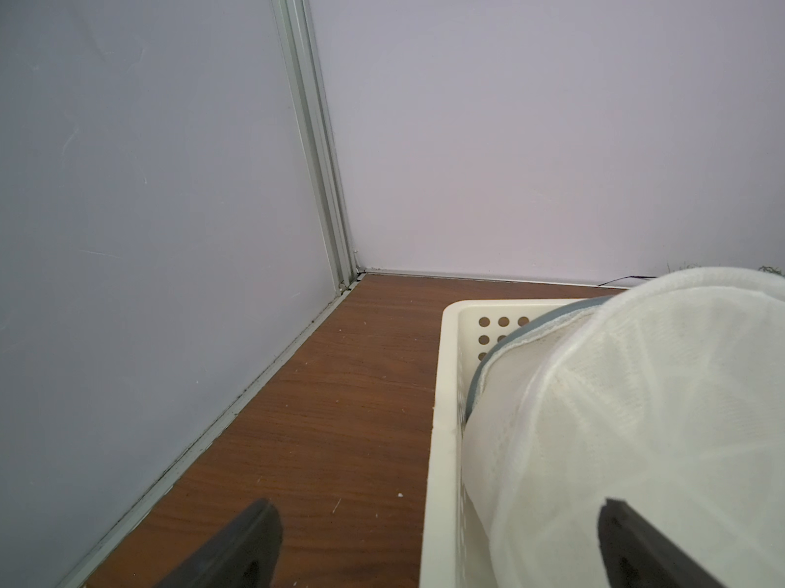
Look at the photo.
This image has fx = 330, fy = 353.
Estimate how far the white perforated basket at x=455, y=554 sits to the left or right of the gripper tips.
right 0.007 m

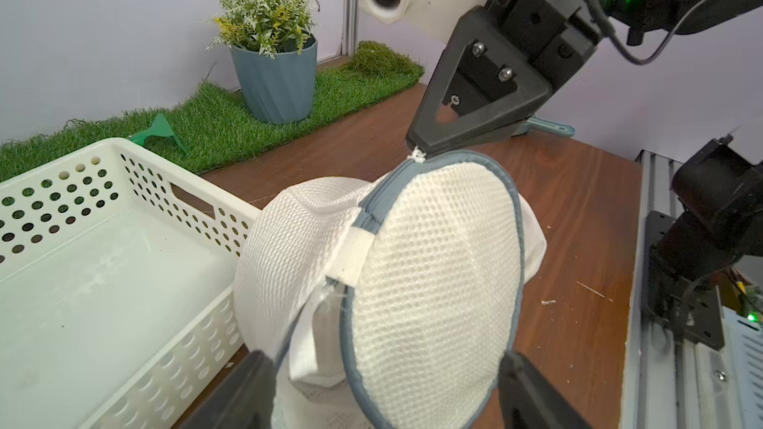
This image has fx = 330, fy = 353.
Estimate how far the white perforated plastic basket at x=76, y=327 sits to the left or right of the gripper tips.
left 0.263 m

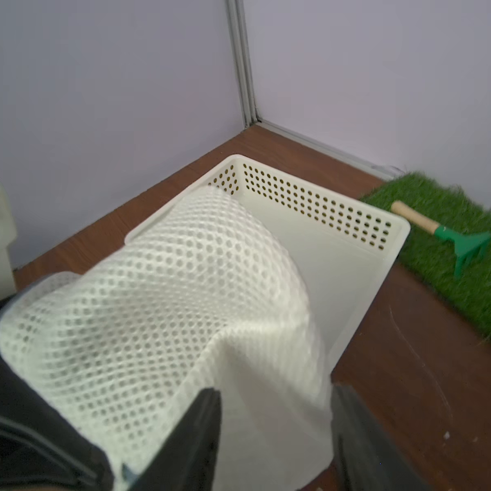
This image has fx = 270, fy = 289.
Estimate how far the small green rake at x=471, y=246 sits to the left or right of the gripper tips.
right 0.304 m

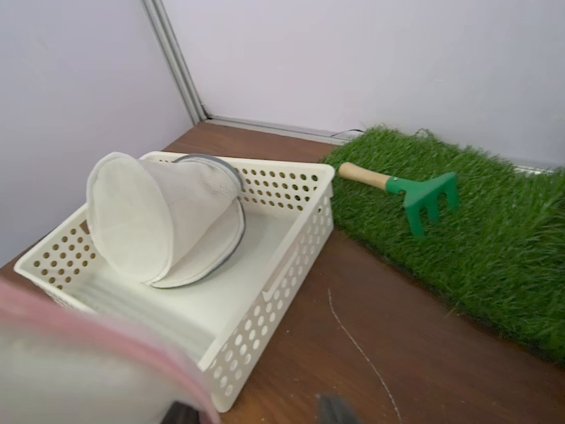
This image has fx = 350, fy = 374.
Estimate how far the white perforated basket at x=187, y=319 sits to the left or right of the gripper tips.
left 0.069 m

